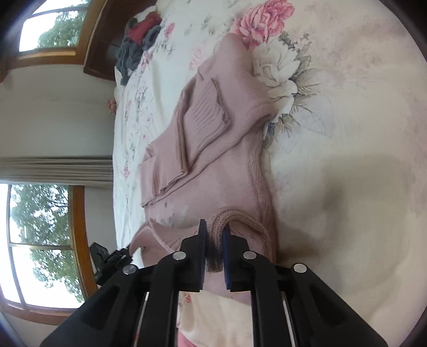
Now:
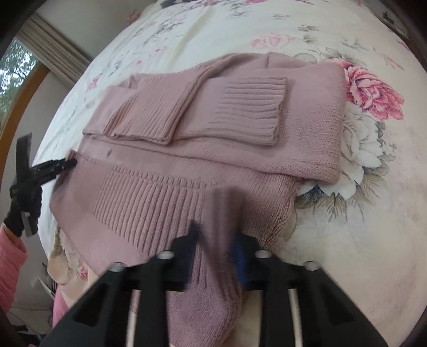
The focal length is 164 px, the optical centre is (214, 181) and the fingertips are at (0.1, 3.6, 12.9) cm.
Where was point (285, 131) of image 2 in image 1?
[230, 110]
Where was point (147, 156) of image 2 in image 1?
[185, 188]
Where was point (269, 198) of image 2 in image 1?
[245, 157]
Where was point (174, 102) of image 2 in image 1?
[174, 146]
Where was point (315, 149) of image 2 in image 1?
[246, 104]
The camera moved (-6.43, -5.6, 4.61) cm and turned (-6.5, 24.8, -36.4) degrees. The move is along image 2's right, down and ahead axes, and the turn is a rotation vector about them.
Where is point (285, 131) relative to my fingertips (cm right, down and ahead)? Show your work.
In image 1: (230, 110)
Lens distortion: significant, but it mostly cancels in the depth
Corrected for the turn = (230, 110) rotated by (6.5, -24.8, 36.4) degrees = (209, 91)
Shift in x = 209 − 285 = -76 px
Pixels from centre = 209 − 214 = -5 px
Depth = (focal length × move right − pixels from centre × move ahead) ÷ shift = (164 × (-6.43) − (-5) × 4.61) ÷ (-76) = (-1054.52 − (-23.05)) ÷ (-76) = -1031.47 ÷ (-76) = 13.6 cm
Right of the camera ≈ 6.7 cm
Down from the camera ≈ -4.6 cm
From the fingertips = (right, down, depth) − fingertips = (6.7, -4.6, 13.6) − (0.1, 3.6, 12.9) = (6.6, -8.2, 0.7) cm
Would closing now pinch that exact spot? no
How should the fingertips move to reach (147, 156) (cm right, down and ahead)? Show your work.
In image 1: (185, 188)
Lens distortion: too large to triangulate
Depth ≈ 19.5 cm
Right of the camera ≈ -8.5 cm
Down from the camera ≈ -3.1 cm
From the fingertips = (right, down, depth) − fingertips = (-8.5, -3.1, 19.5) − (0.1, 3.6, 12.9) = (-8.6, -6.7, 6.6) cm
Would closing now pinch that exact spot? no
